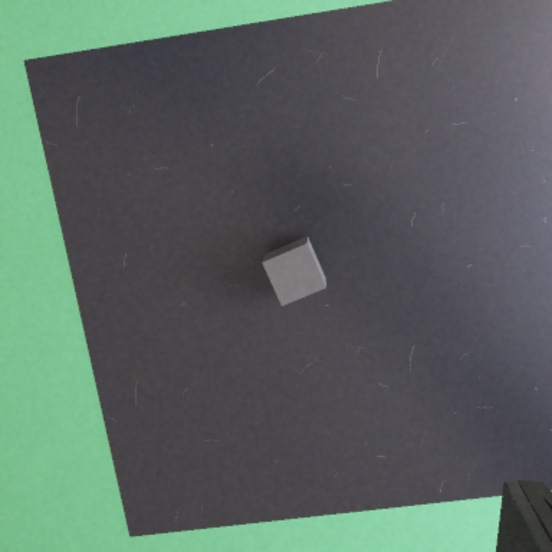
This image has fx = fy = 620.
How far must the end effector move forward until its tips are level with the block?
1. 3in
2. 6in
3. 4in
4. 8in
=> 4. 8in
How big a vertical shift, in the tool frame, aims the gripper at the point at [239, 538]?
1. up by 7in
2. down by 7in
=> 2. down by 7in
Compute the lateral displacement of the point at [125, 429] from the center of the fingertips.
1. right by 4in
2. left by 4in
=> 2. left by 4in
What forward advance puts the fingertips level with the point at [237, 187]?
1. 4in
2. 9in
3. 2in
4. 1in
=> 2. 9in
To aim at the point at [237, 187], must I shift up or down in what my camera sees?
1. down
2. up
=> 2. up
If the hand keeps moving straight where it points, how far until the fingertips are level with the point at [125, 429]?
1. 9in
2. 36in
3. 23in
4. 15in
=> 1. 9in
